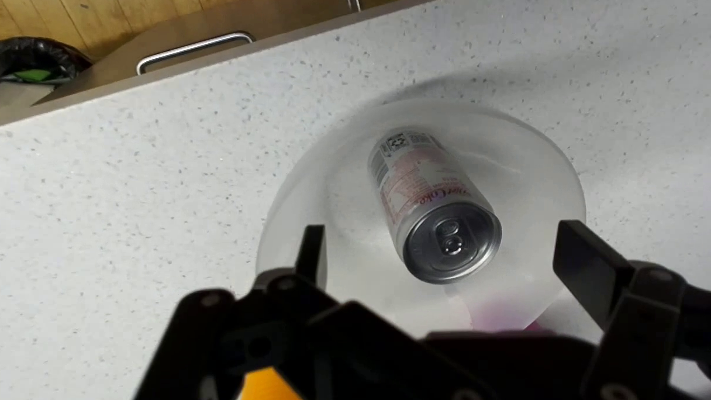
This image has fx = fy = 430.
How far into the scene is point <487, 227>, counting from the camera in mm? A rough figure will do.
219

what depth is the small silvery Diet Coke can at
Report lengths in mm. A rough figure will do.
214

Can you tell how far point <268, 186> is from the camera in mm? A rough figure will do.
311

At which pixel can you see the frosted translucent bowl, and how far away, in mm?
<293, 202>, 234 millimeters

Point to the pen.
No pen in this image

